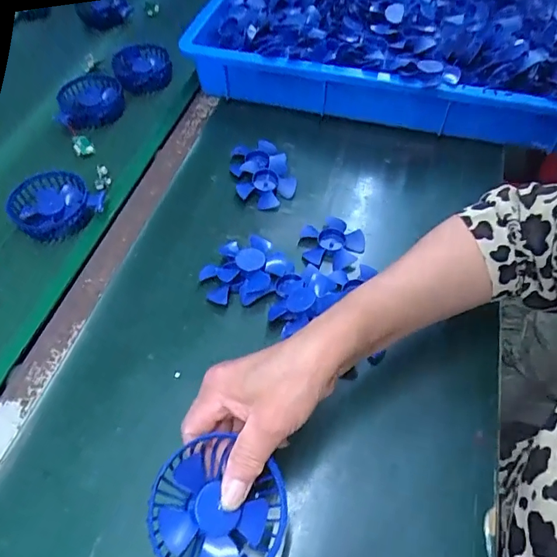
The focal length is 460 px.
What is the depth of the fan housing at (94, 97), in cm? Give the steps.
Endpoints: (56, 100), (125, 100)
Actual size ~ 9.7 cm
Size in pixels = 125 - 56 = 69 px
Distance = focal length * actual size / size in pixels = 460 * 9.7 / 69 = 64.7 cm
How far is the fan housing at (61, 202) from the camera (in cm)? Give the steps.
Endpoints: (5, 206), (104, 206)
Actual size ~ 11.8 cm
Size in pixels = 104 - 5 = 99 px
Distance = focal length * actual size / size in pixels = 460 * 11.8 / 99 = 54.8 cm
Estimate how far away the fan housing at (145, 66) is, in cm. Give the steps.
Endpoints: (112, 68), (172, 68)
Actual size ~ 9.2 cm
Size in pixels = 172 - 112 = 60 px
Distance = focal length * actual size / size in pixels = 460 * 9.2 / 60 = 70.5 cm
